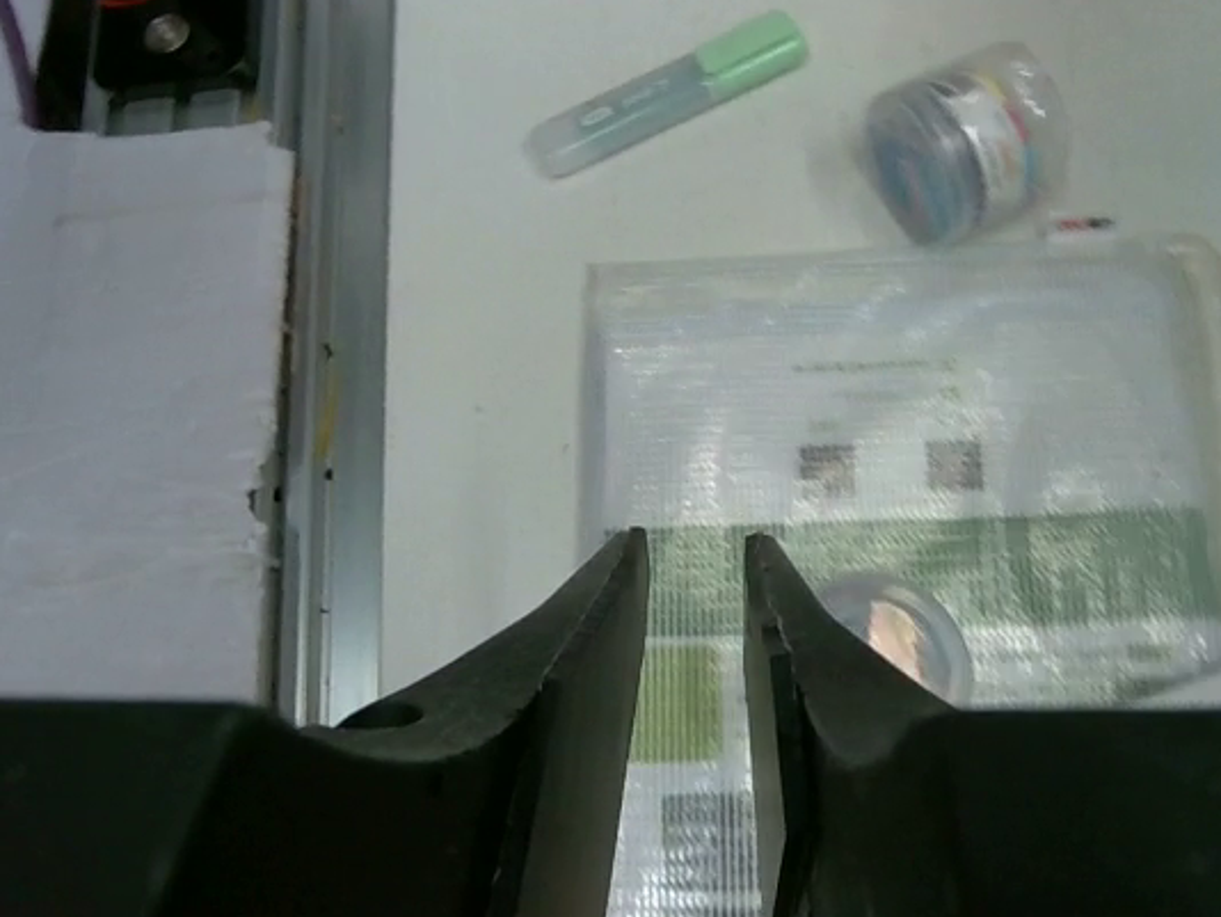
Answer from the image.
depth to the small round container seen at (968, 140) (cm): 30.1
width of the small round container seen at (968, 140) (cm): 6.9
